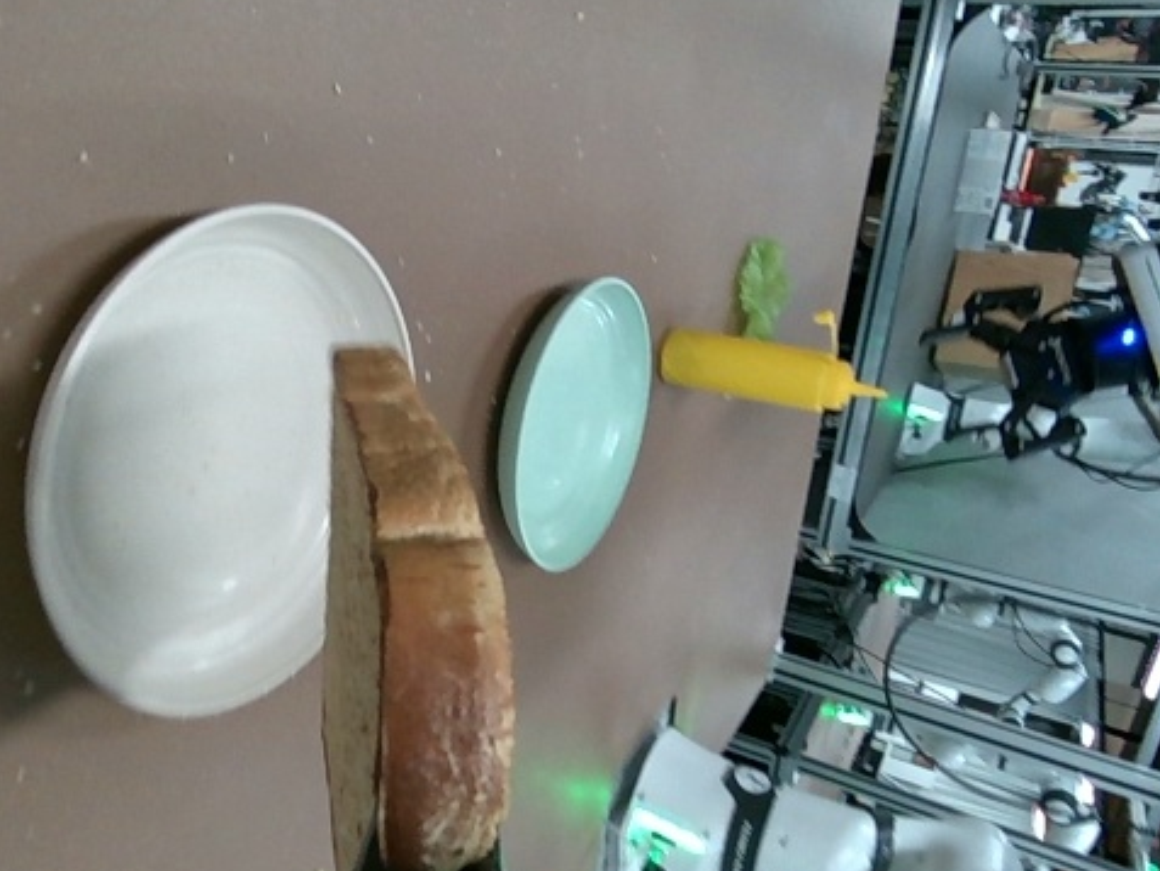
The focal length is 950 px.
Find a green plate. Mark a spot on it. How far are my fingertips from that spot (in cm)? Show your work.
Where the fingertips would meet: at (435, 846), depth ≈ 16.4 cm
Green plate: at (575, 412), depth ≈ 66.9 cm
Ahead = object depth − fingertip depth = 66.9 − 16.4 = 50.5 cm
Right of the fingertips ≈ 6.8 cm
Down from the fingertips ≈ -11.7 cm
Distance = √(ahead² + right² + down²) = √(50.5² + 6.8² + (-11.7)²) = 52.3 cm
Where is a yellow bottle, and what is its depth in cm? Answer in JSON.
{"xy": [786, 375], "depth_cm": 76.9}
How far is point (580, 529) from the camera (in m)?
0.694
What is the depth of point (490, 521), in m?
0.610
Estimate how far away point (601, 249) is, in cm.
65.4
